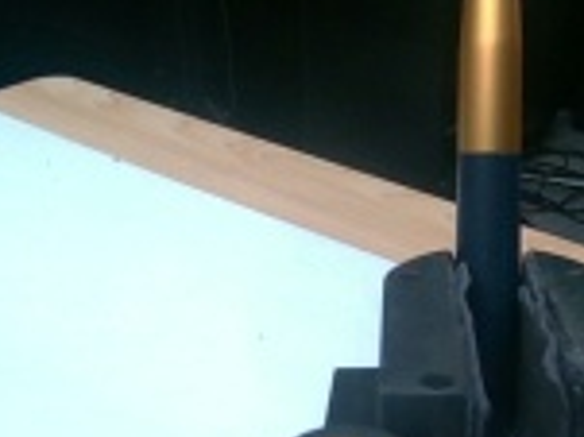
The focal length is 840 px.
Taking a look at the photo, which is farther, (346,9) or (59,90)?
(346,9)

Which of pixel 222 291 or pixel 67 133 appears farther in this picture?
pixel 67 133

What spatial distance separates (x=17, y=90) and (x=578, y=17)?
1.633m

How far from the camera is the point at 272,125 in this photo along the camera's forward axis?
5.383 ft

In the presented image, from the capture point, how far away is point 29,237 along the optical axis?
1.369ft

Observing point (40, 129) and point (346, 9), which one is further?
point (346, 9)

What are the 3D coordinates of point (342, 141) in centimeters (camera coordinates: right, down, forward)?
(10.4, -15.0, 166.4)

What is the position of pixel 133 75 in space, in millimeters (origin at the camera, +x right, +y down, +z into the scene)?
(-250, -230, 1438)

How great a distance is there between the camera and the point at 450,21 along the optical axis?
4.760ft

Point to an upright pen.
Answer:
(489, 98)

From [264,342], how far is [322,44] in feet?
4.233

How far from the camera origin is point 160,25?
4.759 feet

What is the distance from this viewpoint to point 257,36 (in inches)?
60.54

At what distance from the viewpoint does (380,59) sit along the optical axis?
5.052 ft

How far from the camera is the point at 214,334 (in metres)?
0.345

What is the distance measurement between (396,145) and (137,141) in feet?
3.623

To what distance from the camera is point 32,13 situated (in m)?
1.252

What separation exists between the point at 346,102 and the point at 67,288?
1.277m
